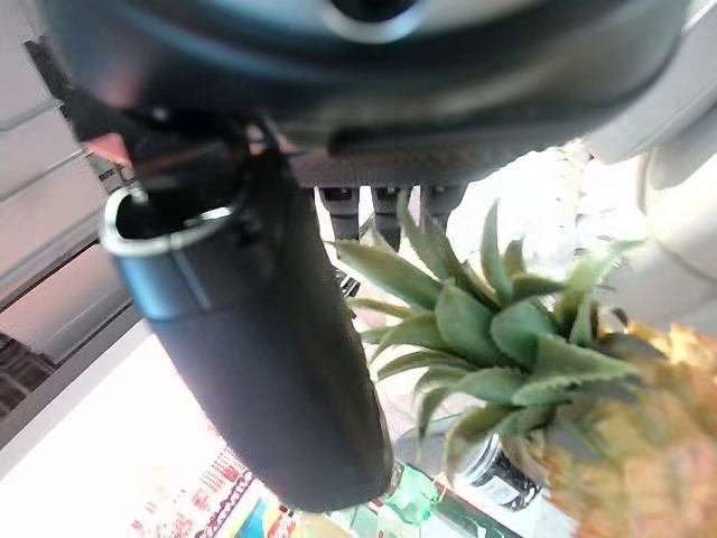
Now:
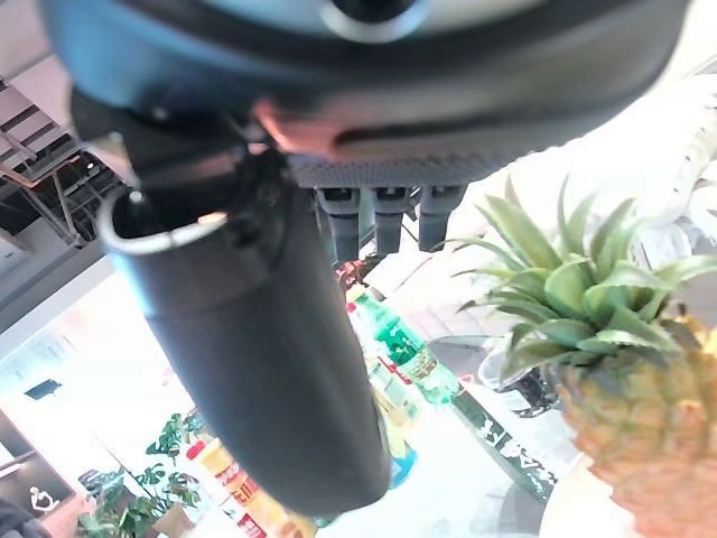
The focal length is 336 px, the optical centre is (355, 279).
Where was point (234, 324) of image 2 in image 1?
on the gripper
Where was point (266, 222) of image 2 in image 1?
on the gripper
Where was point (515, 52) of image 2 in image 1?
on the gripper
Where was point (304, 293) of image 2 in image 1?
on the gripper
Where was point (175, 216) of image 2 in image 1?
on the gripper
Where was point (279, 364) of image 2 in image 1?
on the gripper
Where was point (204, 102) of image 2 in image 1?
on the gripper
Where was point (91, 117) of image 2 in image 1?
on the gripper
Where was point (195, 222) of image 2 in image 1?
moved
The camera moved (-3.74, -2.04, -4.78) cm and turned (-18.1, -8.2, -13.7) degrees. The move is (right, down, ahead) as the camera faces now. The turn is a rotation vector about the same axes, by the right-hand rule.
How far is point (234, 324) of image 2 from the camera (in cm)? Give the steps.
Same point in image 1: it moves with the camera, so can't triangulate
Estimated depth: about 6.3 cm
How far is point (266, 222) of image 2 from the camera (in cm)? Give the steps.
Same point in image 1: it moves with the camera, so can't triangulate
Estimated depth: about 5.8 cm
